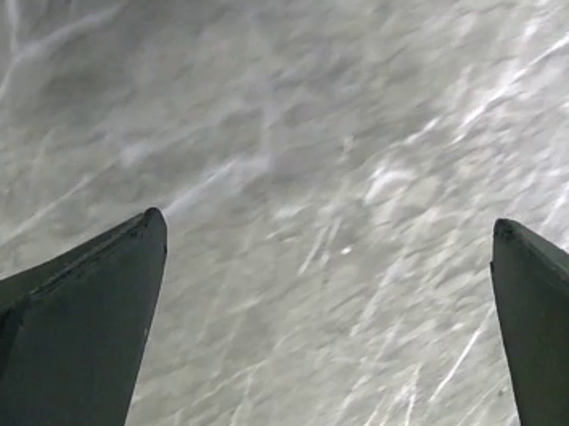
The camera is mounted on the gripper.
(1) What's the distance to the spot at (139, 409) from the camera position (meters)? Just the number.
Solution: 0.272
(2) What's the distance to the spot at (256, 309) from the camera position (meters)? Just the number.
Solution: 0.271
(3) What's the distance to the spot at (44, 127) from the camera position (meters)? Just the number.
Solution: 0.183
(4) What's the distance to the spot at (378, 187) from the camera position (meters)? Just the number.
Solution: 0.263
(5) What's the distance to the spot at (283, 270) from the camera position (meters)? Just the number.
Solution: 0.264
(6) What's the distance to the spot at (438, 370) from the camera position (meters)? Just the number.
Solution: 0.384
